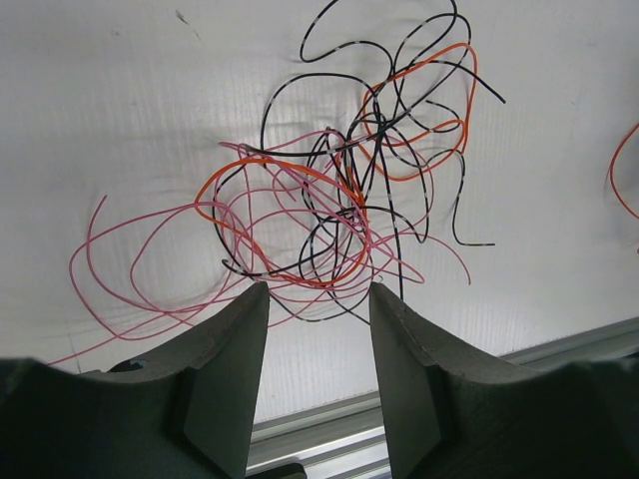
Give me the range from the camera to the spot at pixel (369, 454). 35 cm
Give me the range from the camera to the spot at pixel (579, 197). 33 cm
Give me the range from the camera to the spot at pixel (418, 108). 26 cm
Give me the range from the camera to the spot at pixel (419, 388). 7 cm
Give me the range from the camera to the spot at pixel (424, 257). 30 cm
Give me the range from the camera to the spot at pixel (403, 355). 9 cm
